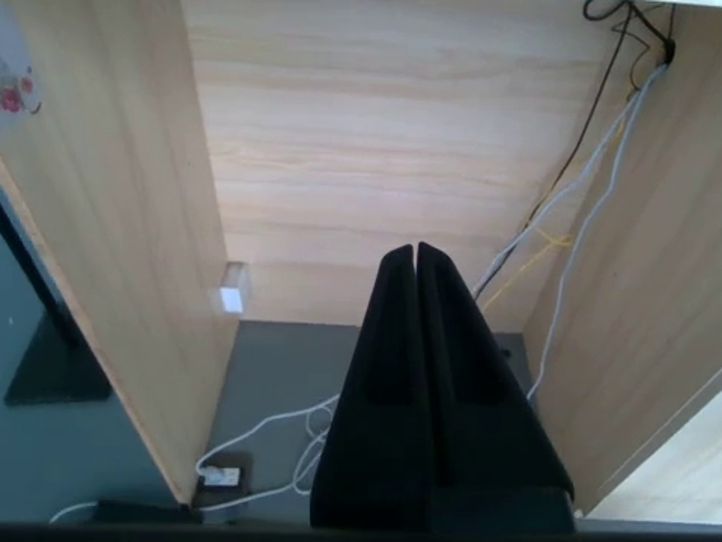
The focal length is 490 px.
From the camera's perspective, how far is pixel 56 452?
996mm

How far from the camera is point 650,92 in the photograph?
77.5 centimetres

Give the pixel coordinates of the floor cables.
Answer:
(279,416)

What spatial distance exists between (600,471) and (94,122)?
91.9 cm

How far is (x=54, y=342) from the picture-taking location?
113.6 centimetres

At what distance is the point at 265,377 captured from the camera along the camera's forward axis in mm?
1152

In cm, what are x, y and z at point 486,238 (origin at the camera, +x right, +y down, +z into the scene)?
(26.8, -6.8, 106.5)

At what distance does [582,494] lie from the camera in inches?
35.66

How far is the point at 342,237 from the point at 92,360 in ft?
2.014

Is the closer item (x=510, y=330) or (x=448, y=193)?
(x=448, y=193)

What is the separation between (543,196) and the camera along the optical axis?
3.229 ft

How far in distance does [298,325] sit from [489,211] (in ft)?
1.779

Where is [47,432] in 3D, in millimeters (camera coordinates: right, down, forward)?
(-624, 323, 1017)

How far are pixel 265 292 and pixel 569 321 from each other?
673 mm

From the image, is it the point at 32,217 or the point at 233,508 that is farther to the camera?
the point at 233,508

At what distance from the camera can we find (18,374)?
1.084 metres

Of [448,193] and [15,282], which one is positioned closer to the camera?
[448,193]

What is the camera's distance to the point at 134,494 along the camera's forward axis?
0.954 meters
